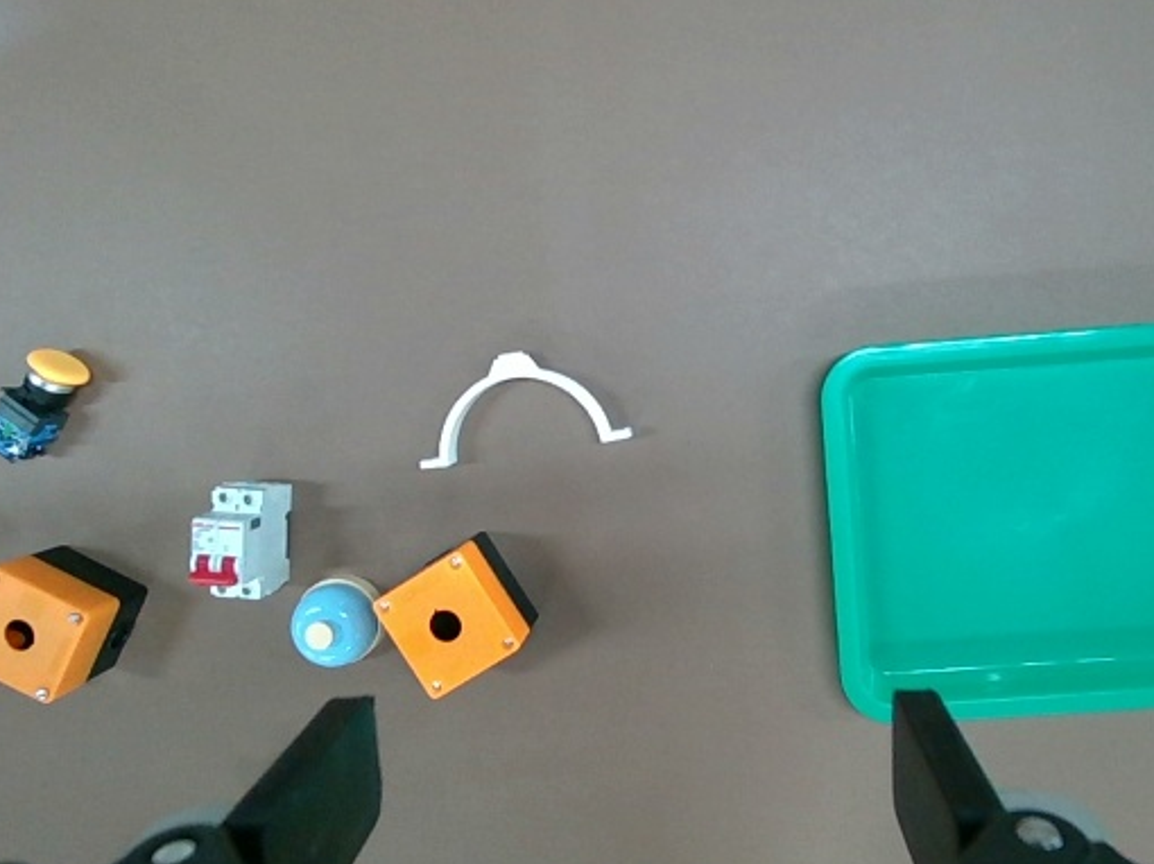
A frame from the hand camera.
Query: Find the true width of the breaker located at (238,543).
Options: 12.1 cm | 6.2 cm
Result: 6.2 cm
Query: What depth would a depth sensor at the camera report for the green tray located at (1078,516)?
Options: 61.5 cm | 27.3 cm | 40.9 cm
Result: 61.5 cm
